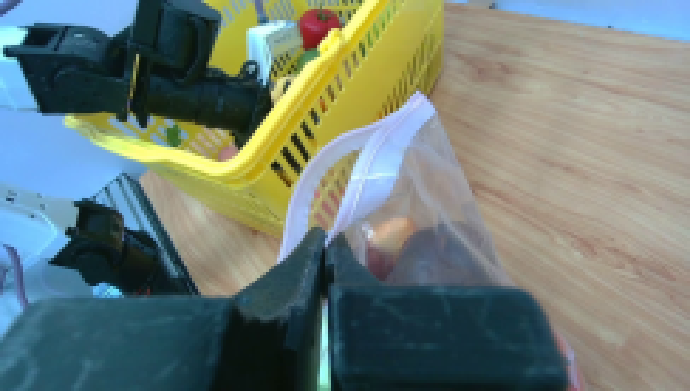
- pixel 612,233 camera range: 36.1 centimetres
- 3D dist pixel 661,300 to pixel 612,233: 7.2 centimetres
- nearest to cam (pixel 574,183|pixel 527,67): Pixel 574,183
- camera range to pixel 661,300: 31.6 centimetres
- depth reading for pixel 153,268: 52.1 centimetres
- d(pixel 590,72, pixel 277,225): 48.2 centimetres
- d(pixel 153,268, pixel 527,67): 64.7 centimetres
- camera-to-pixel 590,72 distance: 48.8 centimetres
